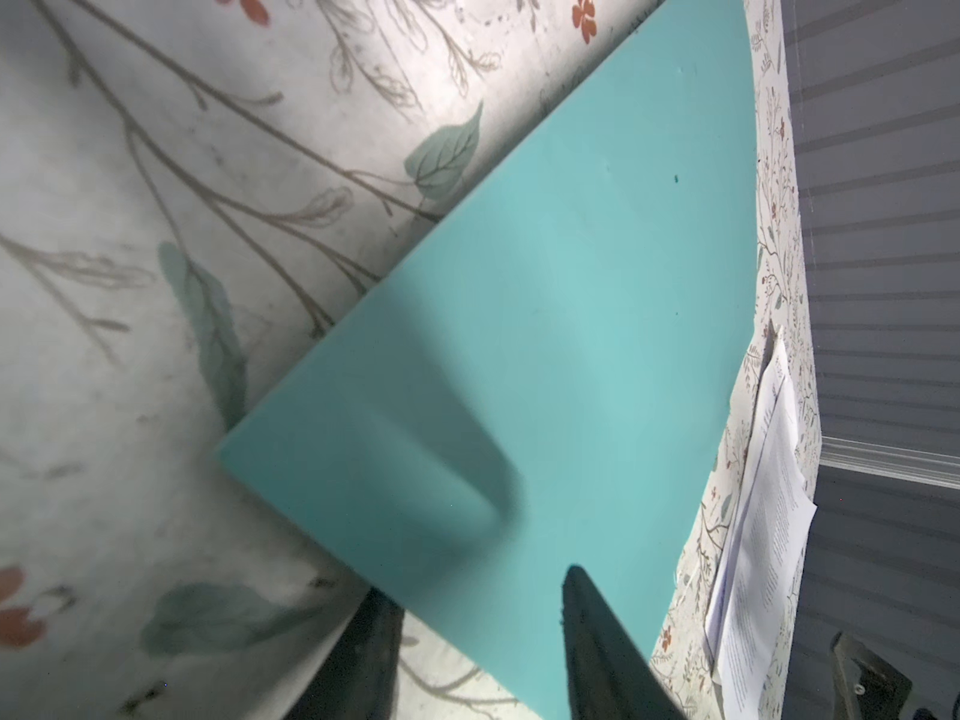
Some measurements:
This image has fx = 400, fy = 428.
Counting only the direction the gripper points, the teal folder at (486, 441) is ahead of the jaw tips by 0.031 m.
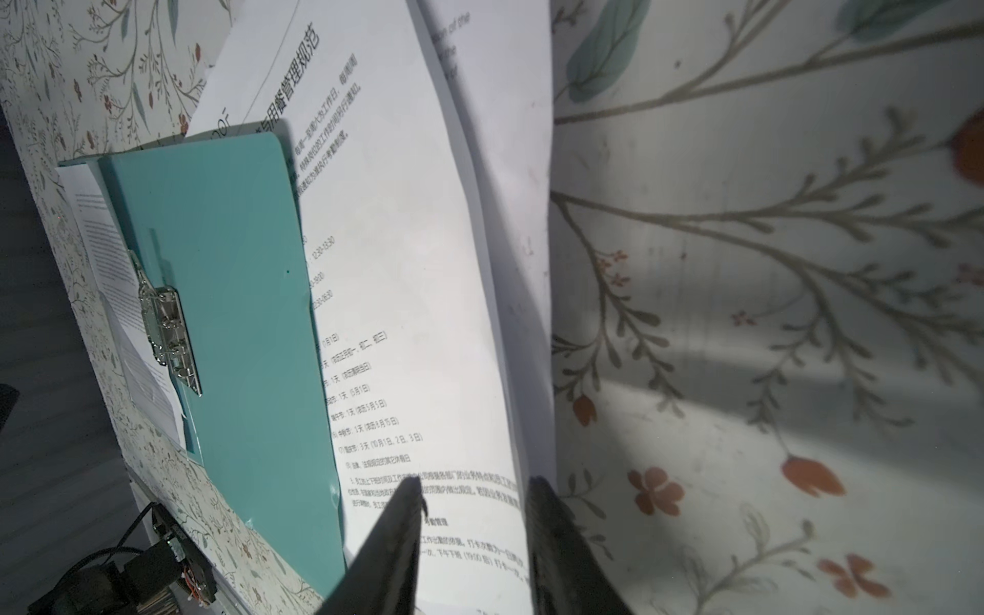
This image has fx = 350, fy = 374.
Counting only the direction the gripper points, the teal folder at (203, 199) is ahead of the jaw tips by 0.170 m.
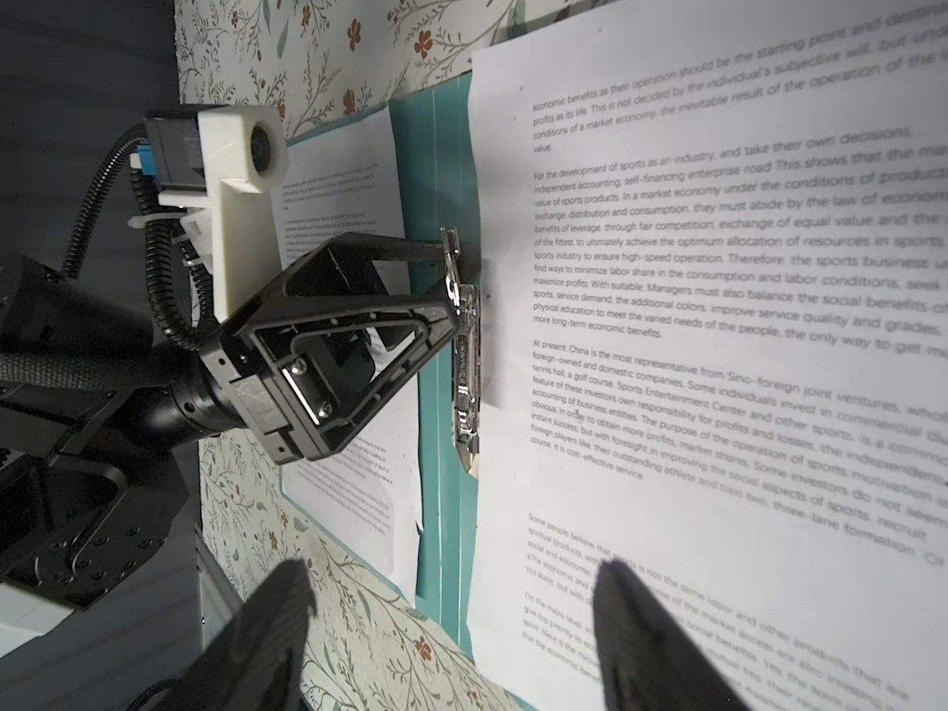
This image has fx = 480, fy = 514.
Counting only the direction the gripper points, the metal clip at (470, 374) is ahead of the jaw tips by 0.157 m.
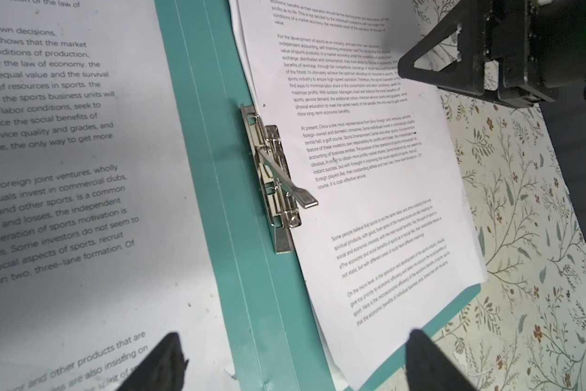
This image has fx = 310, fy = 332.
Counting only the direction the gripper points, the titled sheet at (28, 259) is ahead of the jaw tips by 0.048 m.
